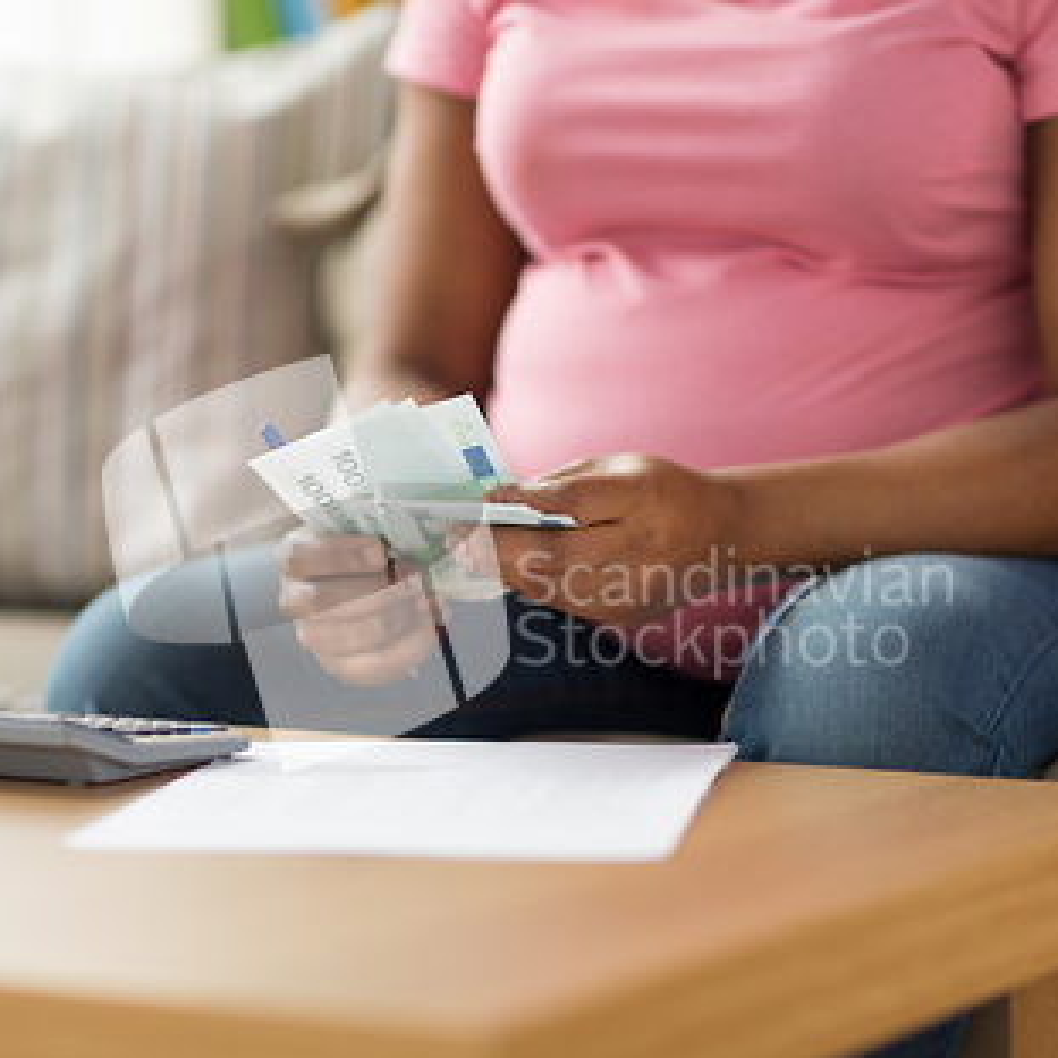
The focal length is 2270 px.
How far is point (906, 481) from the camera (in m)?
1.21
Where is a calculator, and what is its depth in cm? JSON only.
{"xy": [49, 743], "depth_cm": 101.3}
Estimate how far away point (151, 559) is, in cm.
128.6
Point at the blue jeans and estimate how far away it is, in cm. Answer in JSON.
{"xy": [790, 695], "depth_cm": 108.4}
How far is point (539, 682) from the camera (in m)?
1.28
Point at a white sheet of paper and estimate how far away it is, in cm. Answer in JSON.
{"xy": [423, 804], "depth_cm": 95.7}
